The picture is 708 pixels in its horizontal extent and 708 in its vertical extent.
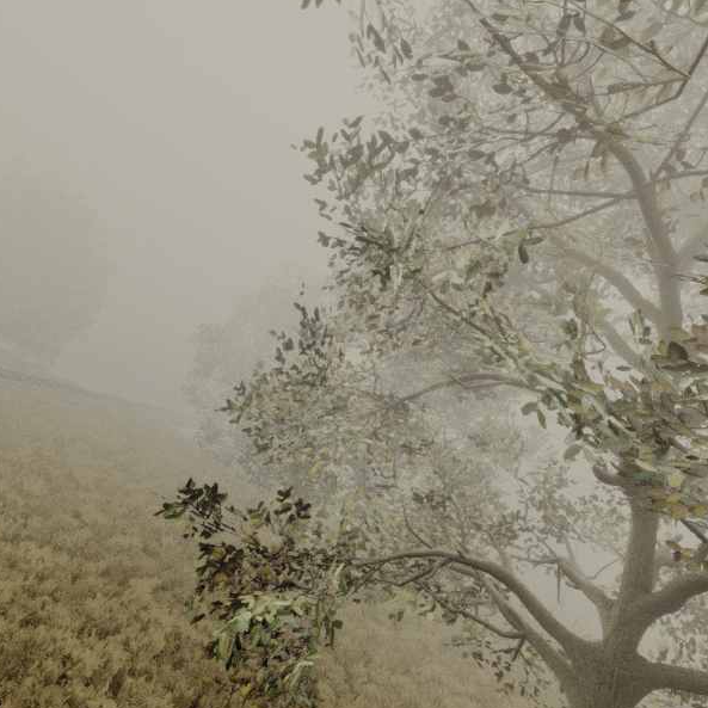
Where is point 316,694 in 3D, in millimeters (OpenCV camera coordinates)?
(-437, 3948, 4444)

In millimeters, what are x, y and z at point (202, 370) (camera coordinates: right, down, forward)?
(-11877, 1299, 29566)

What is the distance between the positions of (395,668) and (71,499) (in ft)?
33.1

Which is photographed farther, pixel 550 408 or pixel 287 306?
pixel 287 306

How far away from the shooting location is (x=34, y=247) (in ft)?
106

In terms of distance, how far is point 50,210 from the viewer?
111 feet

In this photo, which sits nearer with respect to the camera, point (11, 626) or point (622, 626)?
point (622, 626)

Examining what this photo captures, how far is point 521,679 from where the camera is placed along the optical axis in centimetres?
1327

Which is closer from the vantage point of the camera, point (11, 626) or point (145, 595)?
point (11, 626)

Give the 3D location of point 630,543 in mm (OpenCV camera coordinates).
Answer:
(4074, 2797, 5737)

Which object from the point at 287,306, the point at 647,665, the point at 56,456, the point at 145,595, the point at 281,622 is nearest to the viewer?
the point at 281,622

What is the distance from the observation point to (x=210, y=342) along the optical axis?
28345 millimetres

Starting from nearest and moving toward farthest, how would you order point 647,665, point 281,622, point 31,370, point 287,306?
point 281,622 → point 647,665 → point 287,306 → point 31,370

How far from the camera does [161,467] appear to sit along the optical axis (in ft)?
65.8

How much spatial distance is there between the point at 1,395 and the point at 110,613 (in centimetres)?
1710

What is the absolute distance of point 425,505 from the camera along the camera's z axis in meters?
7.03

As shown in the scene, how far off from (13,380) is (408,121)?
2752 centimetres

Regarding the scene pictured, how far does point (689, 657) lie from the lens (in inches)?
275

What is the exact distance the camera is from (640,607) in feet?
16.9

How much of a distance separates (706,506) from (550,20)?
735 cm

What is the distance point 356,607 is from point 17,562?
10062 mm

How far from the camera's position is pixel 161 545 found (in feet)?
37.2
